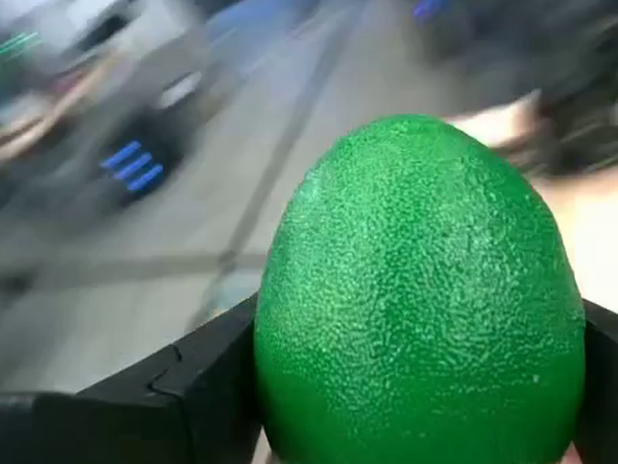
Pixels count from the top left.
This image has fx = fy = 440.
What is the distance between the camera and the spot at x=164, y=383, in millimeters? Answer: About 65 millimeters.
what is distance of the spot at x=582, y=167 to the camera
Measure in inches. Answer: About 23.9 inches.
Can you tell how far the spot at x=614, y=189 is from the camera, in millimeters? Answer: About 574 millimeters.
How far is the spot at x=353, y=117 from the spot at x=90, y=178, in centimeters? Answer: About 209.7 centimeters.
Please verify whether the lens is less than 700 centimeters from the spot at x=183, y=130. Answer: Yes.
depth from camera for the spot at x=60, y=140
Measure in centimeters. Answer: About 342.7 centimeters.
